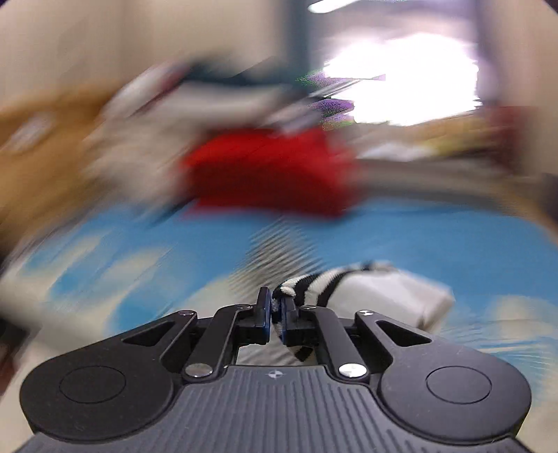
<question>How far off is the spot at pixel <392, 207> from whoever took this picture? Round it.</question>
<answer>Around 0.84 meters.</answer>
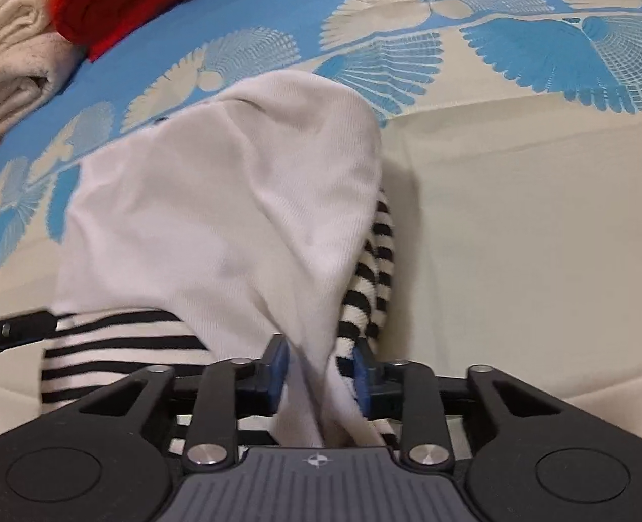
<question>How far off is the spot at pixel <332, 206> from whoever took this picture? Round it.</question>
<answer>Around 0.16 meters.</answer>
